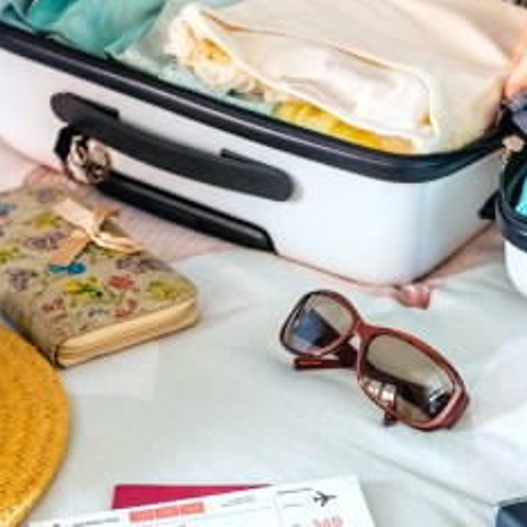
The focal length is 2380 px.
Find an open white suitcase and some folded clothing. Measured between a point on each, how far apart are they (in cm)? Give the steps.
Open white suitcase: at (460, 204), depth: about 148.3 cm
Folded clothing: at (367, 50), depth: about 147.7 cm
Gap across the image: about 11.1 cm
Depth gap = 148.3 - 147.7 = 0.6 cm
Straight-line distance = sqrt(gap across the image^2 + depth gap^2) = sqrt(11.1^2 + 0.6^2) = 11.1 cm
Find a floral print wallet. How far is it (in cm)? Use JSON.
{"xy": [62, 270], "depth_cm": 144.2}
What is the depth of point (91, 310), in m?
1.404
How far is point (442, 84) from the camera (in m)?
1.443
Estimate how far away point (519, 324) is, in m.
1.446
